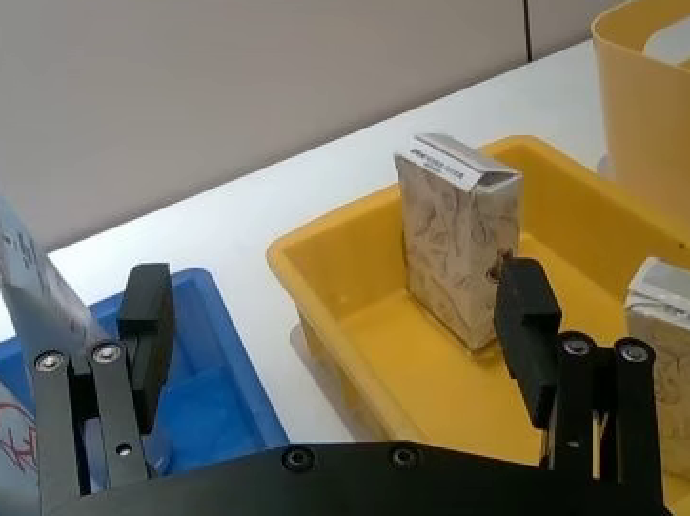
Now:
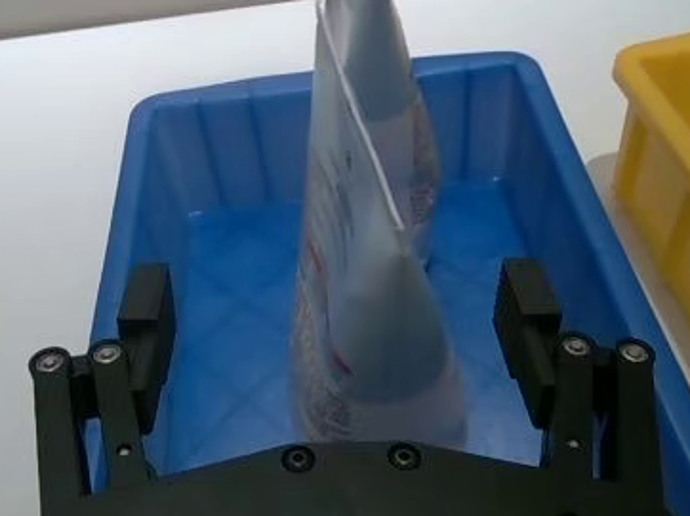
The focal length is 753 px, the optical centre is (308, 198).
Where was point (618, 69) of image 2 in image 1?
[271, 262]
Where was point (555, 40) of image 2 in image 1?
[252, 236]
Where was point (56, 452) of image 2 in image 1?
on the gripper
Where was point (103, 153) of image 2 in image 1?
out of view
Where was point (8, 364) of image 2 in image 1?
out of view
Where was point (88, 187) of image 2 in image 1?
out of view
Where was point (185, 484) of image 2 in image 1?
on the gripper
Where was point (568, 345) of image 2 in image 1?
on the gripper
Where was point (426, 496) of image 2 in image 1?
on the gripper
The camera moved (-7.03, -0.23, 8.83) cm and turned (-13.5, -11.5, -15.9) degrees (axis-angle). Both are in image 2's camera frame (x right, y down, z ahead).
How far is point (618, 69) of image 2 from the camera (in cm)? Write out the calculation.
Same point in image 1: (271, 262)
Lens distortion: small
Corrected for the turn = (271, 262) rotated by (13.5, 11.5, 15.9) degrees = (431, 93)
Parallax in x = 431 - 618 = -187 px
Pixels from centre = 431 - 308 = 123 px
Depth = (focal length * move right - pixels from centre * move ahead) / parallax = (753 * (-7.03) - 123 * 8.83) / (-187) = (-5293.59 - 1086.09) / (-187) = -6379.68 / (-187) = 34.1 cm
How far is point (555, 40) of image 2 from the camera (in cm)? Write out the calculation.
Same point in image 1: (252, 236)
Lens distortion: small
Corrected for the turn = (252, 236) rotated by (13.5, 11.5, 15.9) degrees = (419, 62)
Parallax in x = 419 - 555 = -136 px
Pixels from centre = 419 - 308 = 111 px
Depth = (focal length * move right - pixels from centre * move ahead) / parallax = (753 * (-7.03) - 111 * 8.83) / (-136) = (-5293.59 - 980.13) / (-136) = -6273.72 / (-136) = 46.1 cm
